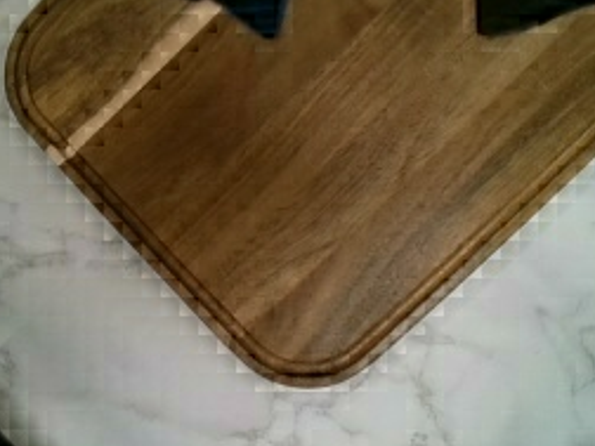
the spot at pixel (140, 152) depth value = 0.45 m
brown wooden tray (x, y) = (341, 187)
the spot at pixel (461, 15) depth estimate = 0.45 m
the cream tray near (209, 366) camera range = Not in frame
